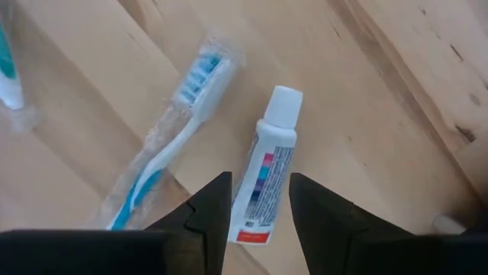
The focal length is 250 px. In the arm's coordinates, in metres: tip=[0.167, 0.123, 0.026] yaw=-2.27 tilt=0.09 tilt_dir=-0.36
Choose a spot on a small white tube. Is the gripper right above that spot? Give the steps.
Small white tube: at (268, 168)
Going straight down, the gripper lands at: (264, 164)
Error right in the image: about 0.003 m
Error up in the image: about -0.003 m
Image right, in the arm's axes = (cos(yaw), sin(yaw)) = (cos(-2.27), sin(-2.27)) = (-0.644, -0.765)
Image up, in the arm's axes = (-sin(yaw), cos(yaw)) = (0.765, -0.644)
Move = error right * image right + error up * image up = 0.003 * (-0.644, -0.765) + (-0.003) * (0.765, -0.644) = (-0.004, 0.000) m
Target = tip + move = (0.167, 0.123) + (-0.004, 0.000) = (0.163, 0.123) m
Length of the move = sqrt((-0.004)^2 + 0.000^2) = 0.004 m
Lined up (within 0.02 m)? 0.004 < 0.02, so yes
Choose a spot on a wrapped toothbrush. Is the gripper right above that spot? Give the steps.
Wrapped toothbrush: at (171, 153)
Going straight down, the gripper lands at: (264, 164)
Error right in the image: about -0.052 m
Error up in the image: about 0.002 m
Image right, in the arm's axes = (cos(yaw), sin(yaw)) = (cos(-2.27), sin(-2.27)) = (-0.644, -0.765)
Image up, in the arm's axes = (-sin(yaw), cos(yaw)) = (0.765, -0.644)
Move = error right * image right + error up * image up = -0.052 * (-0.644, -0.765) + 0.002 * (0.765, -0.644) = (0.035, 0.038) m
Target = tip + move = (0.167, 0.123) + (0.035, 0.038) = (0.202, 0.161) m
Length of the move = sqrt(0.035^2 + 0.038^2) = 0.052 m
Lined up (within 0.02 m)? 0.052 >= 0.02, so no
